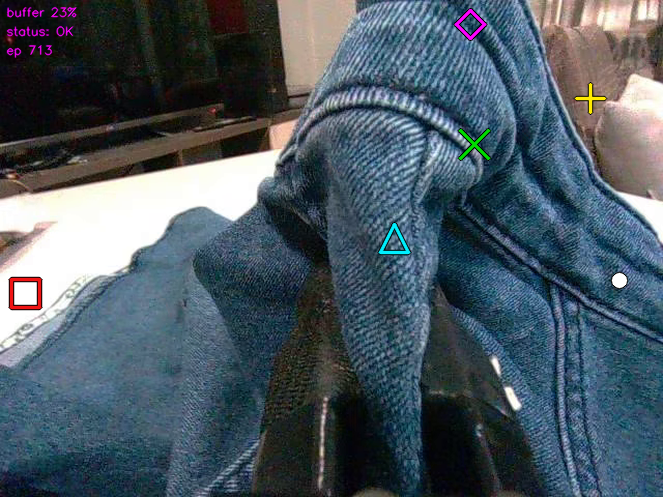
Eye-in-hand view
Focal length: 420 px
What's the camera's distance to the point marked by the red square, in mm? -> ~337mm
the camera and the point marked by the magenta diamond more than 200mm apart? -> No
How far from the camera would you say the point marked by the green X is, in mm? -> ~70mm
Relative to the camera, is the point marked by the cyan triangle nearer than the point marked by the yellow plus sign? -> Yes
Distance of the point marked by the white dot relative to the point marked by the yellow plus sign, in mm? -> ~911mm
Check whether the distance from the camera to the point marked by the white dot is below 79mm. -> No
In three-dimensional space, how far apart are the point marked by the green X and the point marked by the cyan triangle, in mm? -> ~25mm
